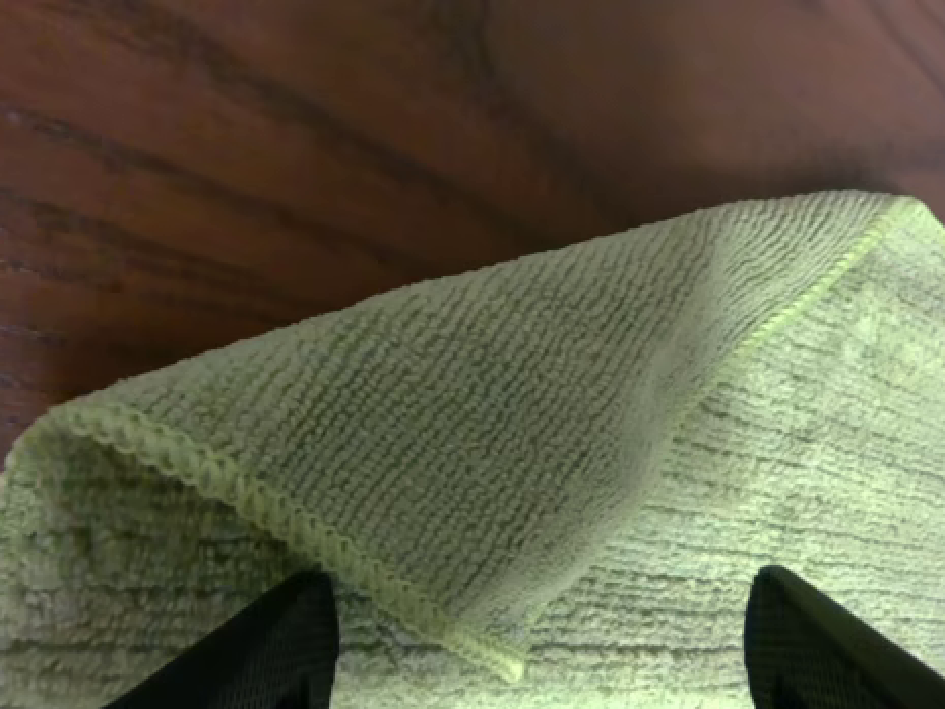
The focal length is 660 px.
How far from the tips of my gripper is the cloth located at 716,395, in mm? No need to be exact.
I'd put it at 71 mm.
